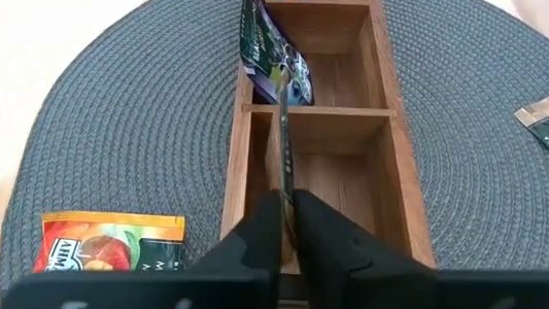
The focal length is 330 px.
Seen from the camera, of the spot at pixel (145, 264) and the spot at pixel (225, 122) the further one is the spot at pixel (225, 122).
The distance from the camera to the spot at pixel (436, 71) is 9.1 in.
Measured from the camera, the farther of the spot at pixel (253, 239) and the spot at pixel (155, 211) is the spot at pixel (155, 211).
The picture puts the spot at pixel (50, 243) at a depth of 6.3 in.
